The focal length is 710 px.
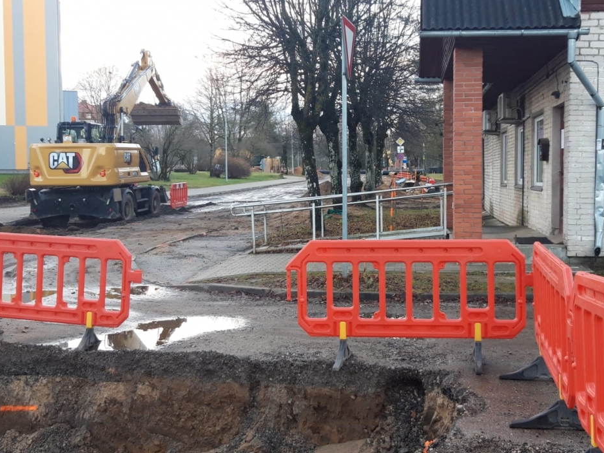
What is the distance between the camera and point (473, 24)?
9901 millimetres

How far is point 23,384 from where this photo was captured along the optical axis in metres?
6.15

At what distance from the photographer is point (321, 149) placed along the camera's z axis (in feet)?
183

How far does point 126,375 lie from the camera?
6.10 meters

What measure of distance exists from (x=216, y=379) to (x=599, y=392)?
336 cm

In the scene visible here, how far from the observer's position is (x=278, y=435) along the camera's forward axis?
18.0 feet

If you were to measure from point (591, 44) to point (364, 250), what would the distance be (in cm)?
619

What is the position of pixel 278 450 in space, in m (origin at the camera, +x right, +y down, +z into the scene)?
(-0.17, 1.64, 5.30)

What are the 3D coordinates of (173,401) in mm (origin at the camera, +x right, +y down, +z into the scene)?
(-1034, 1422, 5918)

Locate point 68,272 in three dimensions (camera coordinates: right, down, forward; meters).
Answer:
(-3.93, 0.77, 12.42)

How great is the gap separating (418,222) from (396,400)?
1291cm

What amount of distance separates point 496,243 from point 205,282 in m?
5.74

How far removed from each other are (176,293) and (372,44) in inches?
618

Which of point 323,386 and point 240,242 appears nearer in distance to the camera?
point 323,386

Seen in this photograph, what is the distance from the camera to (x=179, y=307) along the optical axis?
9.21 m

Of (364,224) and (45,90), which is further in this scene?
(45,90)

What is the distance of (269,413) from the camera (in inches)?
224

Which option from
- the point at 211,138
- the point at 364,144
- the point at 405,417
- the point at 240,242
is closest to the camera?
the point at 405,417

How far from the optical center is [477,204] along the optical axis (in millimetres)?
10511

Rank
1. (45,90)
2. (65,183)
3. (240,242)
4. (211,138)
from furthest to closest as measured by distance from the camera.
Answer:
(211,138) > (45,90) > (65,183) > (240,242)

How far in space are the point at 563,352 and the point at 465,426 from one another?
85 centimetres

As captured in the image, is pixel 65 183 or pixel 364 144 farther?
pixel 364 144

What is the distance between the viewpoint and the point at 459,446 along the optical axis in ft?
14.1
